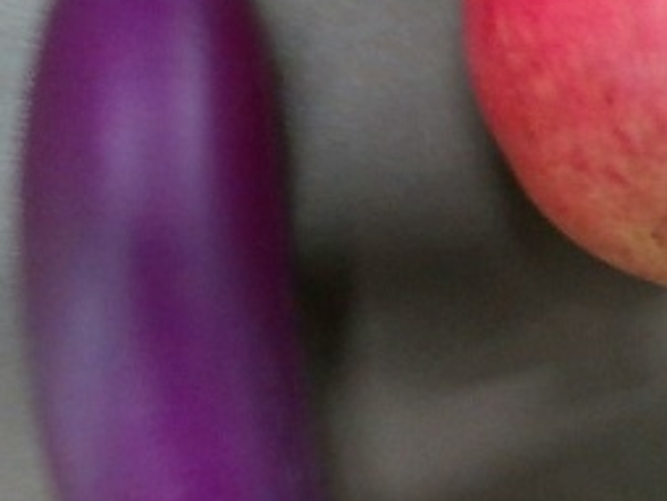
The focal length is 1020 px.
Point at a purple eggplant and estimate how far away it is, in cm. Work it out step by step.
Position in the image: (158, 305)
Edges: (51, 468), (307, 412)
Size in pixels = sqrt((307 - 51)**2 + (468 - 412)**2) = 262 px
Actual size ~ 3.8 cm
Depth = focal length * actual size / size in pixels = 1020 * 3.8 / 262 = 14.8 cm
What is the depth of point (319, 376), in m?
0.178
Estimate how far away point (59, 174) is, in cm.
14.0
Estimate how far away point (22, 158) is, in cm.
14.7
